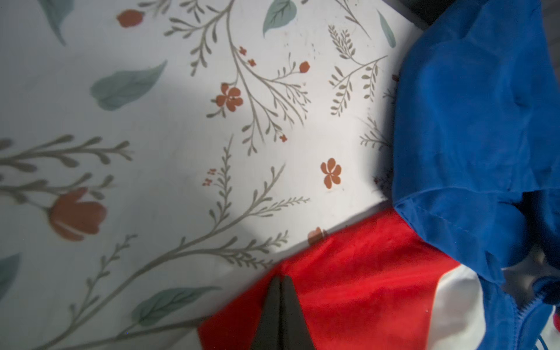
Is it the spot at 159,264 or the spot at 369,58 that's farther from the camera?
The spot at 369,58
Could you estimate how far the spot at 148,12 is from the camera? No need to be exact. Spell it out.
Nine centimetres
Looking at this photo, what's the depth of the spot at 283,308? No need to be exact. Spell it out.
Seven centimetres
